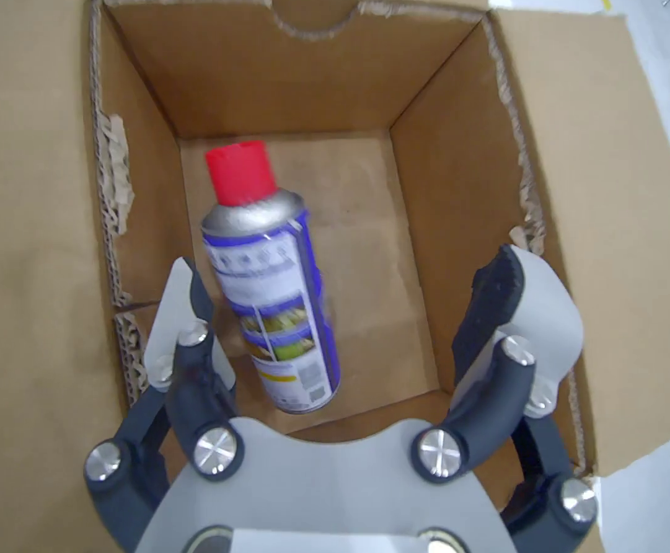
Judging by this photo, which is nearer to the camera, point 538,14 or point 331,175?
point 538,14

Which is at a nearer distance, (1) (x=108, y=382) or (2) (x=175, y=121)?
(1) (x=108, y=382)

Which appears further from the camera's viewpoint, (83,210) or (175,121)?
(175,121)

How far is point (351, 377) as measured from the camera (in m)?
0.302

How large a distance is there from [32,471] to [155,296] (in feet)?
0.275

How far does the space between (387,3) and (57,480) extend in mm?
280

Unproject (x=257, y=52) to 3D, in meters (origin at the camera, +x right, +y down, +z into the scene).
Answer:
(-0.052, -0.145, 0.178)

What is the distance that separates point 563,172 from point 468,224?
0.239ft

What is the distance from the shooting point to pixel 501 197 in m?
0.192

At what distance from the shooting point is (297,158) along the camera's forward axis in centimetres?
29.6

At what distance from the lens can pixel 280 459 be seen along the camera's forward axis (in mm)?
58

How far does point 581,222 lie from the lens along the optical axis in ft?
0.571

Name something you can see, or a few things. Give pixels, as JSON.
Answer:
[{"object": "can", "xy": [270, 297]}]

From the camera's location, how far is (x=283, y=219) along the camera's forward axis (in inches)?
6.12

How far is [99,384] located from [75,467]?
0.104 ft

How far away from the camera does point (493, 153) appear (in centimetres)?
19.0

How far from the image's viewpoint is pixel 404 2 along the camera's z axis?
6.22 inches

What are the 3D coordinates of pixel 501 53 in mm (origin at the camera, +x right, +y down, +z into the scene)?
(108, -144, 171)
